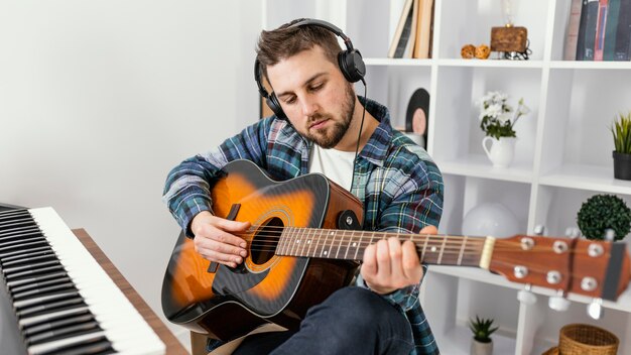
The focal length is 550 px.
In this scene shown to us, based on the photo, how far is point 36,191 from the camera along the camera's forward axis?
1.67 metres

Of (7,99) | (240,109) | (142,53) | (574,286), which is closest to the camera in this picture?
(574,286)

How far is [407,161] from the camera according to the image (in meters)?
1.26

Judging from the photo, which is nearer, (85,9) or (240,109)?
(85,9)

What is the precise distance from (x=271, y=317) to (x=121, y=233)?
1.06 metres

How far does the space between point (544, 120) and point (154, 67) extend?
52.5 inches

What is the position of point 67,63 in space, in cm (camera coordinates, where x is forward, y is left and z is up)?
(171, 77, 35)

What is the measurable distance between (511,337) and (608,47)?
1145 mm

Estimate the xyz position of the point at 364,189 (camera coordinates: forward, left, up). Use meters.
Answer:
(1.28, -0.11, -0.03)

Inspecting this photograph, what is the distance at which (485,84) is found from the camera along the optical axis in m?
2.11

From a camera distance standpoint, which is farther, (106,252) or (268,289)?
(106,252)

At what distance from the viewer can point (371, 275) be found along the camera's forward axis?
0.89m

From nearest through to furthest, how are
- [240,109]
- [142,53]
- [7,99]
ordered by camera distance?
[7,99] → [142,53] → [240,109]

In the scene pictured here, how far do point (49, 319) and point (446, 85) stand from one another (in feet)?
5.06

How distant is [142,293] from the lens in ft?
6.76

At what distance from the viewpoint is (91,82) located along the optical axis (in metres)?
1.77

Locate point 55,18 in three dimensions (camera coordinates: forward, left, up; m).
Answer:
(1.66, 0.78, 0.48)

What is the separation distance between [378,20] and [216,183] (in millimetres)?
1142

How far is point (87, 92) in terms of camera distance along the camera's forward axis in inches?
69.6

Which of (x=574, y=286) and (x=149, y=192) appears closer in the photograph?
(x=574, y=286)

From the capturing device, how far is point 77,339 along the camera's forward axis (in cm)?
69

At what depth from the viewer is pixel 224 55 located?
87.0 inches

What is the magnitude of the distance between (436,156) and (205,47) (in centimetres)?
97
